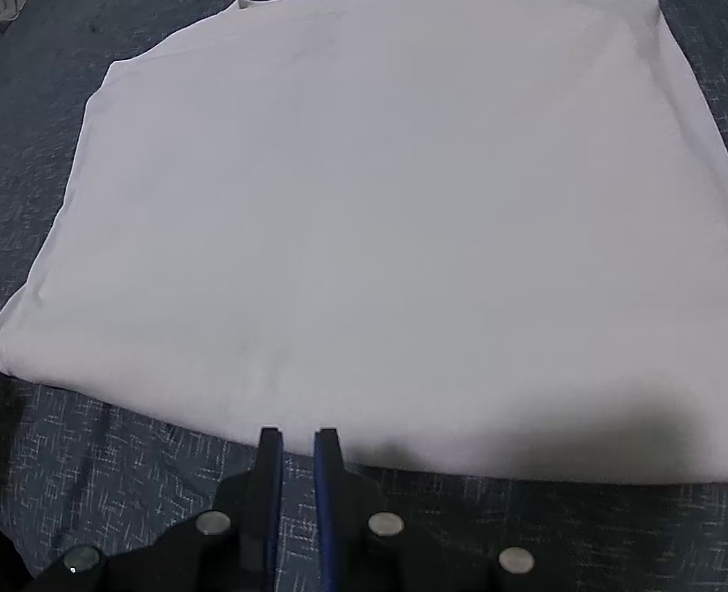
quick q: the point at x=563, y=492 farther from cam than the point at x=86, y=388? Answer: no
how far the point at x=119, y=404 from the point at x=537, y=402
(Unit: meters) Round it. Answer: Roughly 0.21 m in a straight line.
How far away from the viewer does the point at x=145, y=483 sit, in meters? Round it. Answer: Depth: 0.18 m.
